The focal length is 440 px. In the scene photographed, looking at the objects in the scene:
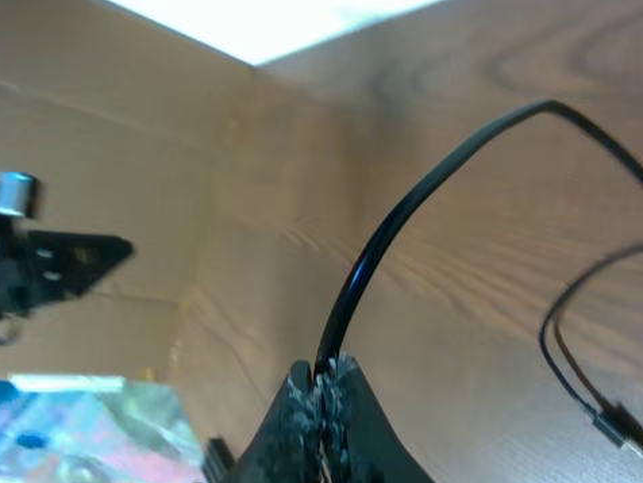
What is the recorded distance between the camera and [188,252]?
1.07 metres

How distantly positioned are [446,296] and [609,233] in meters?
0.16

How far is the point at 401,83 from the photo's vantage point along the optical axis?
56.8 cm

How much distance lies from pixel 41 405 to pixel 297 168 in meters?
0.81

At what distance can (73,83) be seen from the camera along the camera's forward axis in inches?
34.51

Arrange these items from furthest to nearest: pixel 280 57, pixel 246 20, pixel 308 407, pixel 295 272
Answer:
pixel 280 57 > pixel 246 20 > pixel 295 272 > pixel 308 407

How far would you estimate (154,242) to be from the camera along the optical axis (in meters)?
1.02

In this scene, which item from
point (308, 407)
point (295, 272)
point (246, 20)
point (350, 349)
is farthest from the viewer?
point (246, 20)

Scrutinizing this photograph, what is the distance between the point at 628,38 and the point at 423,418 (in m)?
0.38

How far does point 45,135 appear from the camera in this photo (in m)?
0.87

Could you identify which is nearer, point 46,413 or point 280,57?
point 280,57

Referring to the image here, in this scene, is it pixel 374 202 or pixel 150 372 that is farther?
pixel 150 372

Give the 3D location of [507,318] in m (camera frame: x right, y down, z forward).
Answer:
(0.163, 0.067, 0.386)

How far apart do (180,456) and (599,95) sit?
1.25 meters

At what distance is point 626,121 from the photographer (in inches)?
13.29

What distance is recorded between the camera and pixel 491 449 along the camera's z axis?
37.4 centimetres

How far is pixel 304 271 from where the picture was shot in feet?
2.21

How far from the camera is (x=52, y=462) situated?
1022 mm

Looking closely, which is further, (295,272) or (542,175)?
(295,272)

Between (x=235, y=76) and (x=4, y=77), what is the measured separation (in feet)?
1.52

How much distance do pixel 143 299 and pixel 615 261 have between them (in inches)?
38.13

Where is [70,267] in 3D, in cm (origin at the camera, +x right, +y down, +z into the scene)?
(-22.7, 2.3, 39.1)

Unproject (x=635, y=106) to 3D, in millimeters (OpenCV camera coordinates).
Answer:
(240, -103, 334)
